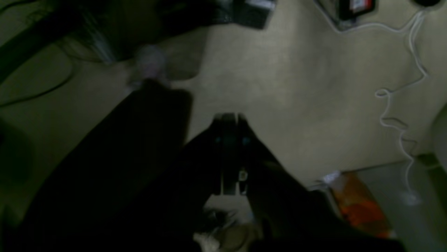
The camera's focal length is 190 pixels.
- How far into the scene is point [228, 147], counting from the camera (centimeters)?
- Close to 9.0 cm.
